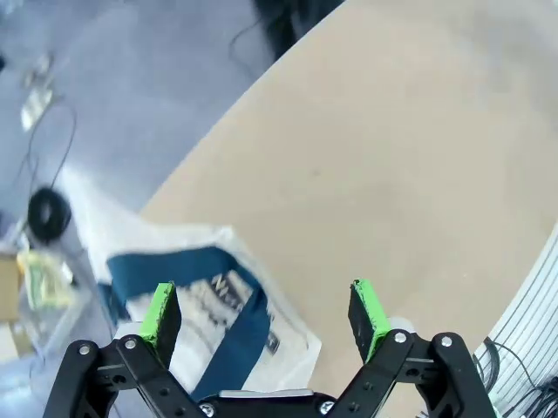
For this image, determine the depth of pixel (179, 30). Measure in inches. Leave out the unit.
63.7

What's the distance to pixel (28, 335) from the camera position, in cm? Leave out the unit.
136.4

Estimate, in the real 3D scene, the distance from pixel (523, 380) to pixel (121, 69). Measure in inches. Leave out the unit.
90.7

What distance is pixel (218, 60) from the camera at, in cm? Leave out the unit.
155.2

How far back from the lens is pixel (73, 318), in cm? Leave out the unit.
145.4

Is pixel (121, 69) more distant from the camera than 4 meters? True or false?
False

